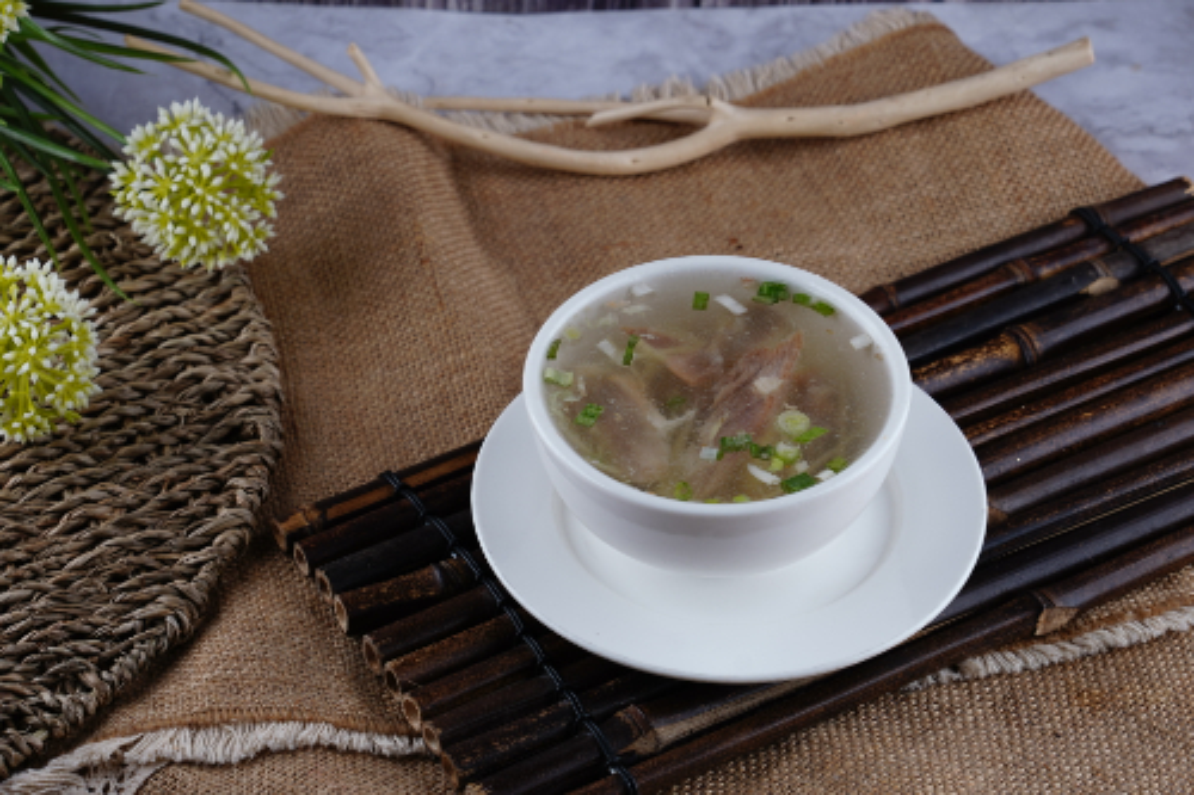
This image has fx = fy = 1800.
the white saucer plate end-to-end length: 149 mm
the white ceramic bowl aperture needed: 106 mm
